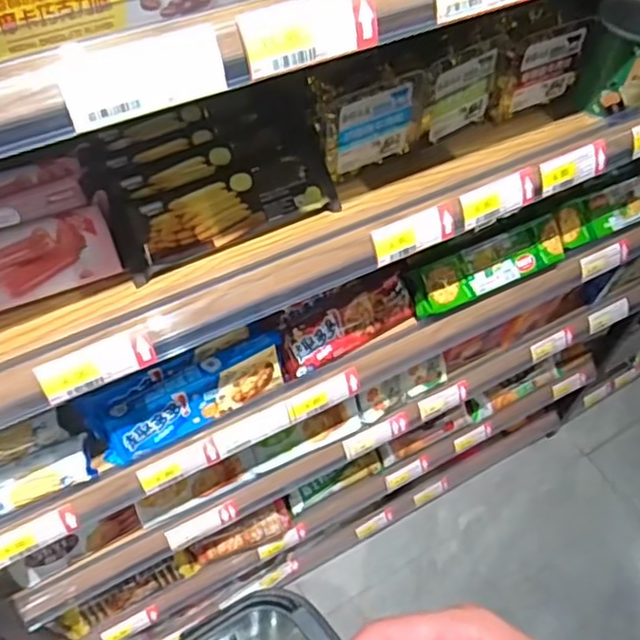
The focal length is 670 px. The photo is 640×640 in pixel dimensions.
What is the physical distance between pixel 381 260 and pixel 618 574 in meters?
1.335

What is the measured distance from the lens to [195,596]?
1.281 meters

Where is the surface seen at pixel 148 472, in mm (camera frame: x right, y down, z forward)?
(-194, 172, 757)

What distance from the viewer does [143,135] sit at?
0.644 m

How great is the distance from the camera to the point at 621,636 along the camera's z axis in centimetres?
156.0

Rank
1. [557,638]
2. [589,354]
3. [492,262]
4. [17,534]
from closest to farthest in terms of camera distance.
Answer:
1. [17,534]
2. [492,262]
3. [589,354]
4. [557,638]

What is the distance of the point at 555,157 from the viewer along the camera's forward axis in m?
0.719

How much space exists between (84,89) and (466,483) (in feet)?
4.498

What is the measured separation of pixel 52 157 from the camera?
23.86 inches

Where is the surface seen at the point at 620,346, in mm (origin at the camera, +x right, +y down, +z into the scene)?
(688, 60, 1534)

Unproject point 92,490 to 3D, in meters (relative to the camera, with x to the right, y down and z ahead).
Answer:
(-0.250, 0.187, 0.737)

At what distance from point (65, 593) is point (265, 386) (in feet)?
1.359

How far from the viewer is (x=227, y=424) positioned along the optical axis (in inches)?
30.90

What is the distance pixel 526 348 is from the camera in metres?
1.157

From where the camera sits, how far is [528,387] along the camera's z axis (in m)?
1.350

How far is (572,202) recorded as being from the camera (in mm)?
935

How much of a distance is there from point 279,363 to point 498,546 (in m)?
1.050

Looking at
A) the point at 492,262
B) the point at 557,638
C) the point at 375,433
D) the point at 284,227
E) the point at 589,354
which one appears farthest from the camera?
the point at 557,638

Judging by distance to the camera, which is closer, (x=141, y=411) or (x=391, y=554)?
(x=141, y=411)

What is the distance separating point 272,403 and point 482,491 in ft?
3.116

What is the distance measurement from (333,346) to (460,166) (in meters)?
0.263

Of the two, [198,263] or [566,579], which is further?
[566,579]

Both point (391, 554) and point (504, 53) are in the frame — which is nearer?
point (504, 53)
